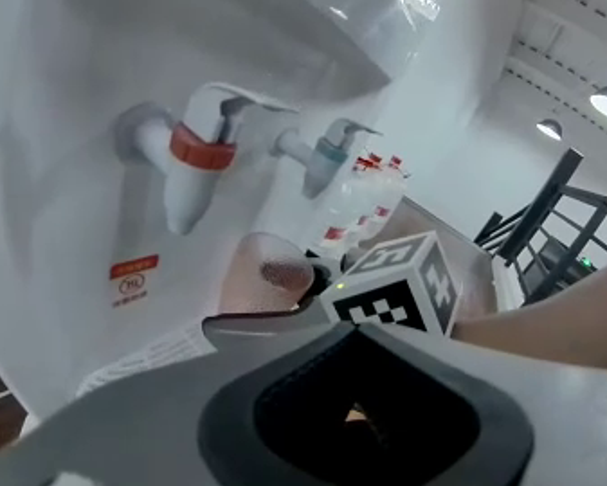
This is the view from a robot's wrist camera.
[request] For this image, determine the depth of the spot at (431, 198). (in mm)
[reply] 4125
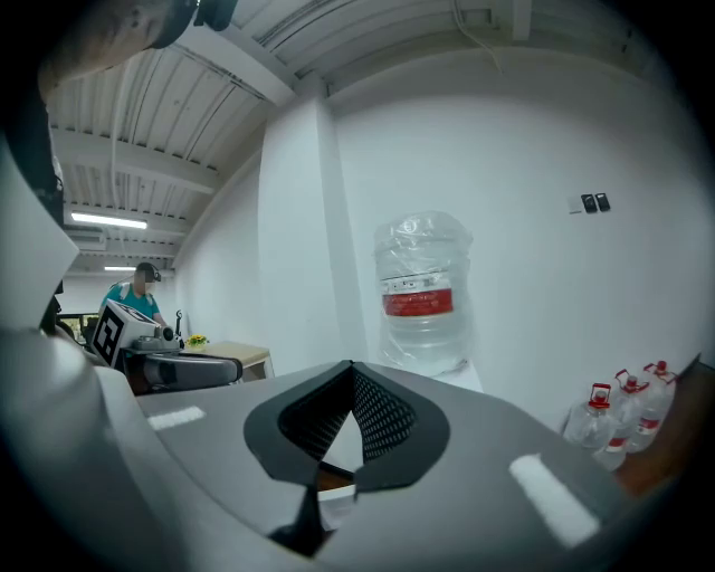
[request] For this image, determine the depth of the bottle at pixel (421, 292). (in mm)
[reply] 395
